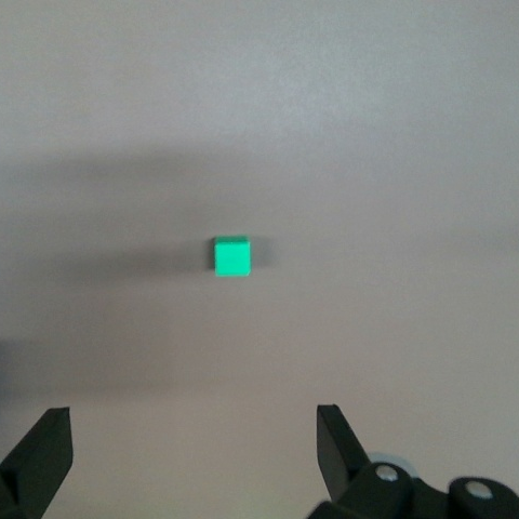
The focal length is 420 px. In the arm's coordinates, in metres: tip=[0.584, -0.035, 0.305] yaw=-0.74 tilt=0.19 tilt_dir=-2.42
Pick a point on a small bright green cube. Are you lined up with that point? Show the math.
Small bright green cube: pixel (233, 249)
Spot straight below the gripper: (215, 230)
Error right in the picture: about 0.020 m
Error up in the picture: about -0.017 m
Picture right, in the arm's axes = (cos(yaw), sin(yaw)) = (cos(-0.74), sin(-0.74)) = (0.738, -0.674)
Picture up, in the arm's axes = (-sin(yaw), cos(yaw)) = (0.674, 0.738)
Move = error right * picture right + error up * picture up = 0.020 * (0.738, -0.674) + (-0.017) * (0.674, 0.738) = (0.003, -0.026) m
Target = tip + move = (0.584, -0.035) + (0.003, -0.026) = (0.587, -0.061) m
Length of the move = sqrt(0.003^2 + (-0.026)^2) = 0.026 m
Lined up (within 0.02 m)? 0.026 >= 0.02, so no
